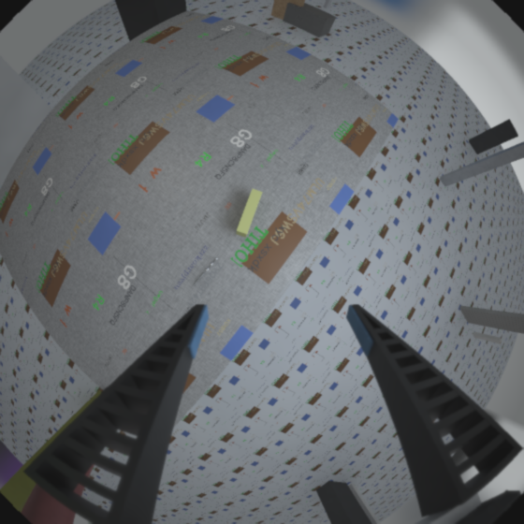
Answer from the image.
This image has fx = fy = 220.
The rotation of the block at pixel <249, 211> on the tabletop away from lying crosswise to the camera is 71°.
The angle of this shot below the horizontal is 82°.
